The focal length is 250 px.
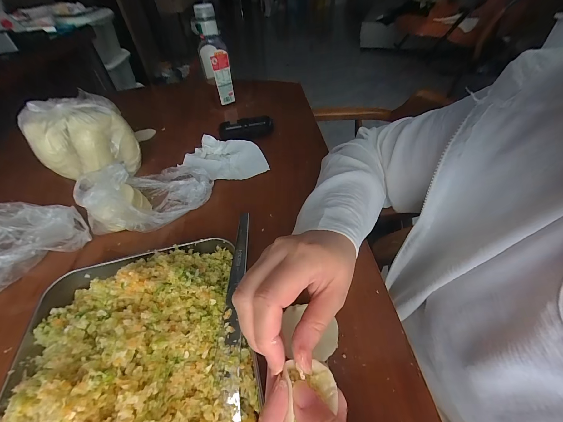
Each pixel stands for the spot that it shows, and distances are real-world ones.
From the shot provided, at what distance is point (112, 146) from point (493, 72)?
105.21 inches

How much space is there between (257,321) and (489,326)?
225 millimetres

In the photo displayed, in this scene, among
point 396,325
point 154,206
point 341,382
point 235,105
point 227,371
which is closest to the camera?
point 227,371

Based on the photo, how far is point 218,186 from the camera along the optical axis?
1.361 ft

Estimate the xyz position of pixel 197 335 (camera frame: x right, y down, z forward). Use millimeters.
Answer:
(-71, 104, 211)

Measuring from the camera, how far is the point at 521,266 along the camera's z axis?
8.31 inches

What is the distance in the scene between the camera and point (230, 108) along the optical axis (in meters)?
0.673

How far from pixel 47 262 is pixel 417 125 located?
51.9 cm

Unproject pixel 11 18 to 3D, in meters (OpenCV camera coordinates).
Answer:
(-0.987, -0.704, 0.919)

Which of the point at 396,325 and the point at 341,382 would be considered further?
the point at 396,325

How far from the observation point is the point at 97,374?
0.558 feet

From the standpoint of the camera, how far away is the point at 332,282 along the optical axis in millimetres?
196

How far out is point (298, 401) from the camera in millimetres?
149

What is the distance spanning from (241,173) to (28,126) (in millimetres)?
323

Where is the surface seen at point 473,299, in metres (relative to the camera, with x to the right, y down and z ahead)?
(0.192, 0.088, 0.252)

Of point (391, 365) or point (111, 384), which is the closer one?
point (111, 384)

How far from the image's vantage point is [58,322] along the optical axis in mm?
236

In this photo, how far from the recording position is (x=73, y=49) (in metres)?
0.967

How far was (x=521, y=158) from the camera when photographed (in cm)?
21.4

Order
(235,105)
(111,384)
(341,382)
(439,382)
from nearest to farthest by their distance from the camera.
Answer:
(111,384) → (341,382) → (439,382) → (235,105)

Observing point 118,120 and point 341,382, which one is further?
point 118,120

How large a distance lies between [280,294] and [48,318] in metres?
0.240

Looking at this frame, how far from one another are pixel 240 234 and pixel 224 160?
231 mm
